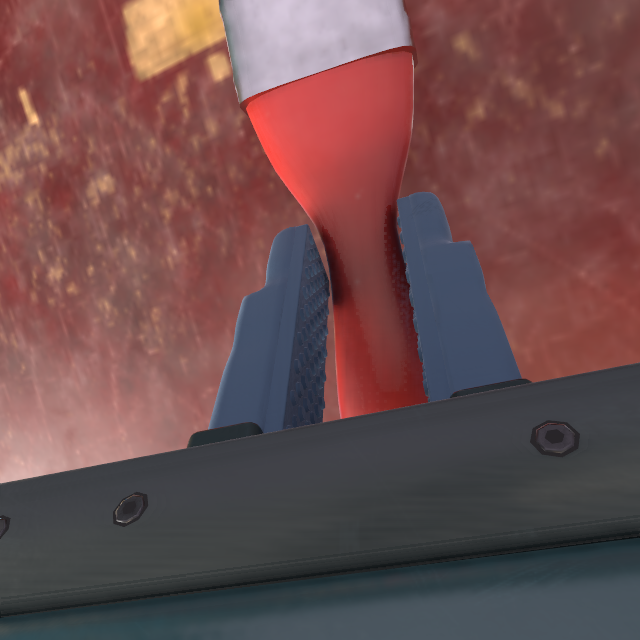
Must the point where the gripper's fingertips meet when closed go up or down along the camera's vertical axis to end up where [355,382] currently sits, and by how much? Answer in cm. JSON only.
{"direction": "down", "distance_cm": 3.8}

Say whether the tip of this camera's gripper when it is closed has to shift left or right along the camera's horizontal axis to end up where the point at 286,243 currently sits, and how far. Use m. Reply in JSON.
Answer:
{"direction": "left", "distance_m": 0.020}

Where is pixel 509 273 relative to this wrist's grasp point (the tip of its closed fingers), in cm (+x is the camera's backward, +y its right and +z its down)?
(-6.7, 6.4, 0.3)

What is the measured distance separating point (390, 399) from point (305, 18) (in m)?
0.10

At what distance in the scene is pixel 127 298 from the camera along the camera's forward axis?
28.6 centimetres

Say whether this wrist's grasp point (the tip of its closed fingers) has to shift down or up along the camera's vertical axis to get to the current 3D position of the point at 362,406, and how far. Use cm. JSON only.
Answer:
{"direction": "down", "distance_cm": 4.4}

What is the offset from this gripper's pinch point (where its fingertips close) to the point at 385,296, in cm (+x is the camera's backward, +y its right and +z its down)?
(0.9, 0.6, 1.5)

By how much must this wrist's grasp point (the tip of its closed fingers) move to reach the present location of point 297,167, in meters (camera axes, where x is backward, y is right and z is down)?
(0.001, -0.017, -0.020)

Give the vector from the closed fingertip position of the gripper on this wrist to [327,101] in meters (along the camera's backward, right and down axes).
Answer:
(0.004, -0.009, -0.037)

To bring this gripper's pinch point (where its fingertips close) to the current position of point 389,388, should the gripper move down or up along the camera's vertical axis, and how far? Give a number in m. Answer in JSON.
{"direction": "down", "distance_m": 0.039}

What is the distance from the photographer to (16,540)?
0.07 metres

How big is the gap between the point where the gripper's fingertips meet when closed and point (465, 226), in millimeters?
86

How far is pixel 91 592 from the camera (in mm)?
60

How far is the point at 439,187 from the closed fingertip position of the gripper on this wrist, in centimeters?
8.6

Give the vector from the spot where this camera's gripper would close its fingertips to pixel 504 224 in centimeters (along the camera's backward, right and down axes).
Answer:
(-6.5, 6.1, -1.6)

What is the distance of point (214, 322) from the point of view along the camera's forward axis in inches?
10.61

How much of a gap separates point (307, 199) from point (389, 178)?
23 mm

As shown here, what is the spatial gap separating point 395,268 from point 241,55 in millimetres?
74

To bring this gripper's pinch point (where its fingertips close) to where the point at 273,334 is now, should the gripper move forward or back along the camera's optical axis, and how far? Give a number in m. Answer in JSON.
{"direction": "back", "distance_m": 0.041}

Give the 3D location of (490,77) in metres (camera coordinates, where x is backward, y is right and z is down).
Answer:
(-0.209, 0.065, -0.092)
